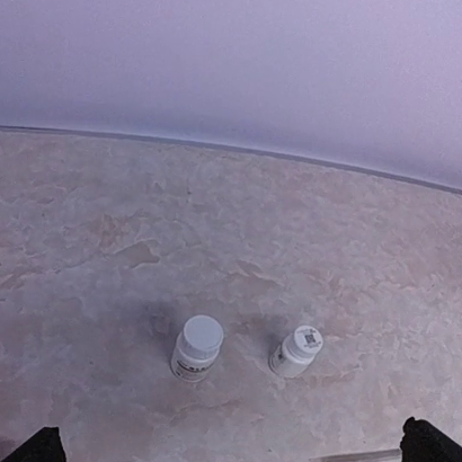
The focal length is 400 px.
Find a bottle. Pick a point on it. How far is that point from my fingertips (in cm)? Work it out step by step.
Where the fingertips would meet: pixel (233, 450), depth ~ 9.4 cm
Bottle: pixel (198, 343), depth ~ 27.3 cm
Ahead = object depth - fingertip depth = 27.3 - 9.4 = 17.9 cm
Right of the fingertips ~ -2.2 cm
Down from the fingertips ~ 1.1 cm
Distance = sqrt(ahead**2 + right**2 + down**2) = sqrt(17.9**2 + (-2.2)**2 + 1.1**2) = 18.1 cm
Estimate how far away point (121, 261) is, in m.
0.37
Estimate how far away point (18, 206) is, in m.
0.38
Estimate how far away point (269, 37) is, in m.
0.45
